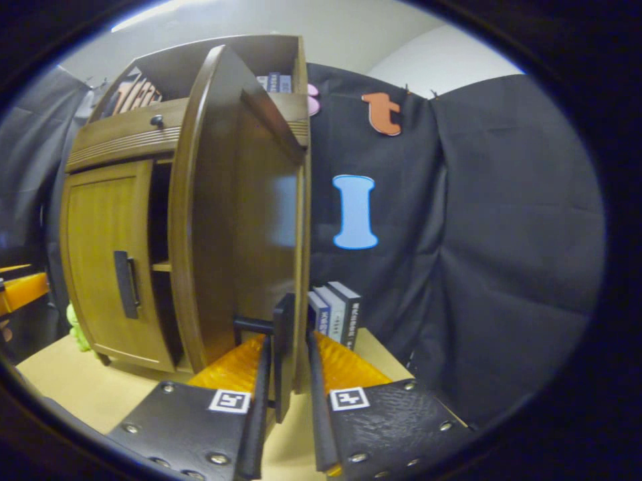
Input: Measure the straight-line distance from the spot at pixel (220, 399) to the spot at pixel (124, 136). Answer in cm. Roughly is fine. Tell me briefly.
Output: Around 49cm, point to point.
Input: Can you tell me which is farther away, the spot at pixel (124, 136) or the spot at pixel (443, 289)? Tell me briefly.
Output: The spot at pixel (443, 289) is the farther one.
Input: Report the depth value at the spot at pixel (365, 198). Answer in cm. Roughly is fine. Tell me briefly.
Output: I'd estimate 83cm.
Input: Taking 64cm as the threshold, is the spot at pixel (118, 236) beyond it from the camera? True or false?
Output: False.
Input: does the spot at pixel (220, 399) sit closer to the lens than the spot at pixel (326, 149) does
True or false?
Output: True.
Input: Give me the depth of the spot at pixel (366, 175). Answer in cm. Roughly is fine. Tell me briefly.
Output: The spot at pixel (366, 175) sits about 83cm away.
